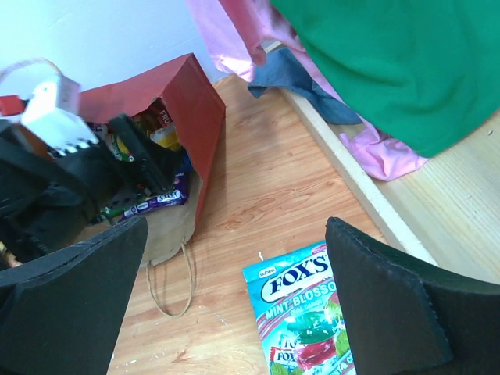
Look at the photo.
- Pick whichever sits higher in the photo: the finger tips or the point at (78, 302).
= the finger tips
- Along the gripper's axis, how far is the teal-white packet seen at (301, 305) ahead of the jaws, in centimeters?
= 3.0
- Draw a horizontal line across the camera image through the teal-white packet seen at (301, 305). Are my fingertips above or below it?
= above
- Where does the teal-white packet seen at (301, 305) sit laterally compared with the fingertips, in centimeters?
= 6.4 right
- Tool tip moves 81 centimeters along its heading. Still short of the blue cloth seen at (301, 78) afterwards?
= no
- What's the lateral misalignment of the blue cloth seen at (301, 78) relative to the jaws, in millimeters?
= 86 right
